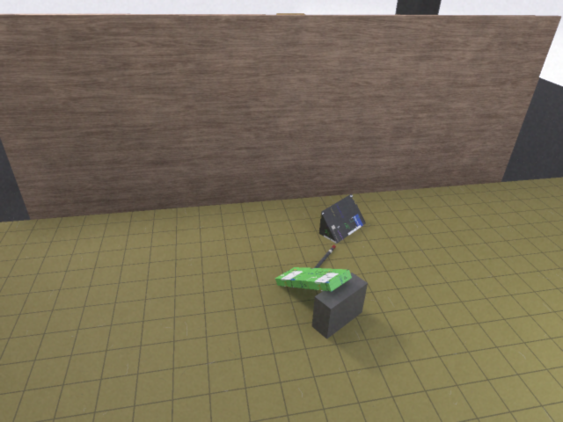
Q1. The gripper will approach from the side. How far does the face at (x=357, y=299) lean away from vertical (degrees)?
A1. 0

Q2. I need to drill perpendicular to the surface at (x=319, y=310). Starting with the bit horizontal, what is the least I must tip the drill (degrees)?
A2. 0

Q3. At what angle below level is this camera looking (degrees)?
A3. 33

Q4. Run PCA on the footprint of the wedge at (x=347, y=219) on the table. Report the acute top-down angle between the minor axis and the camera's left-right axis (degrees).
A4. 43

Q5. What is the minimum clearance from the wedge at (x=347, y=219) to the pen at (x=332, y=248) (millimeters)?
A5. 16

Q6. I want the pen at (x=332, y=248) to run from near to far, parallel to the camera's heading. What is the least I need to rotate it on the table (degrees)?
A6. 31

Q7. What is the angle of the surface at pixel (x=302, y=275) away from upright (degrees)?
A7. 58

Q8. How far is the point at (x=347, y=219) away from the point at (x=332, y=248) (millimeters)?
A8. 99

